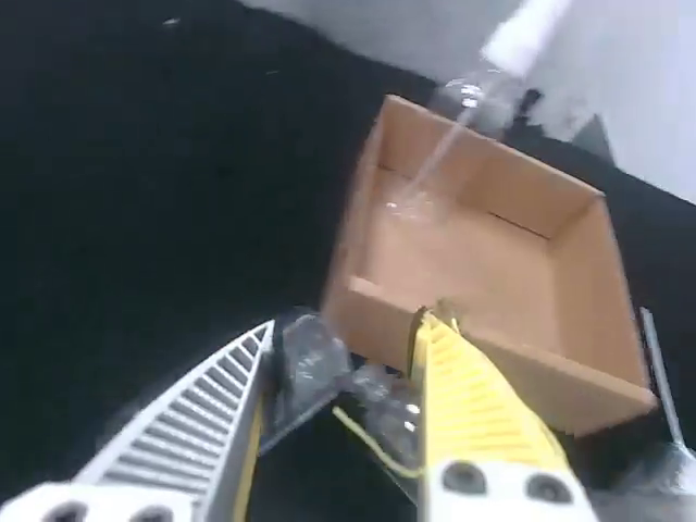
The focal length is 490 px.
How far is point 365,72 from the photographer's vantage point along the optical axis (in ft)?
1.33

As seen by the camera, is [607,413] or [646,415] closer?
[607,413]

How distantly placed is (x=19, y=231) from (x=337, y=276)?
0.15 meters

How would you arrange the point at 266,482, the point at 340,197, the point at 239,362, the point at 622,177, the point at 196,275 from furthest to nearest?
the point at 622,177 → the point at 340,197 → the point at 196,275 → the point at 266,482 → the point at 239,362

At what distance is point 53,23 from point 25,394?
0.794ft

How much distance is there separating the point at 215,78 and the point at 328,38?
0.414 feet

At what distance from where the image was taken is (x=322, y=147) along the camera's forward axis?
13.12 inches

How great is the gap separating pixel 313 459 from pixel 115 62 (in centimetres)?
26.4

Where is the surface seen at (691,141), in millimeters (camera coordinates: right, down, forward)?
(428, -136, 594)

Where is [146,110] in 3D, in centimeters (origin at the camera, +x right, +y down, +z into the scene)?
(-11.3, -8.7, 29.7)

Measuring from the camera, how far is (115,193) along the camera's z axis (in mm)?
257

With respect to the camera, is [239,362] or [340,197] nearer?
[239,362]

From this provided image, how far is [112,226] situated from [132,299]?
42 mm

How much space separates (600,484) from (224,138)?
282 millimetres

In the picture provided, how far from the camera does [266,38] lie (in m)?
0.39

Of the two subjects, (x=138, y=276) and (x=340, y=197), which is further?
(x=340, y=197)

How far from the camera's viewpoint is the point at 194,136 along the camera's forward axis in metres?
0.30

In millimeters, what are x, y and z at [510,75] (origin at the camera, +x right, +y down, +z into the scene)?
(87, -89, 247)

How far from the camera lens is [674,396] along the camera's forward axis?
30.6cm

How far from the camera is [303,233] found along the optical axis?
28.4 cm

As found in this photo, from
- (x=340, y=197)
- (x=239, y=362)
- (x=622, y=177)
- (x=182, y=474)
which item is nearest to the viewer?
(x=182, y=474)

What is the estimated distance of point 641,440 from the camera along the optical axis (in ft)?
0.91

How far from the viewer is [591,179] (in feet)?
1.38
